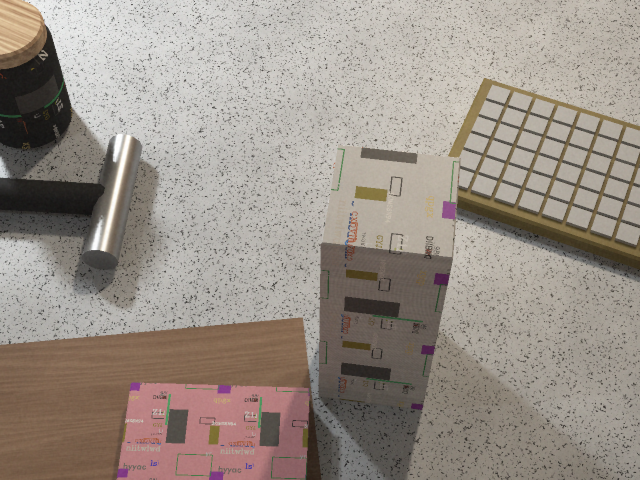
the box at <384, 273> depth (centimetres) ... 59.0
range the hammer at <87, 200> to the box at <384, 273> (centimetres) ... 30.1
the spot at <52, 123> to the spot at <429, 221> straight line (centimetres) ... 38.4
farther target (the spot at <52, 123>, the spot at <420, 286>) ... spot at <52, 123>
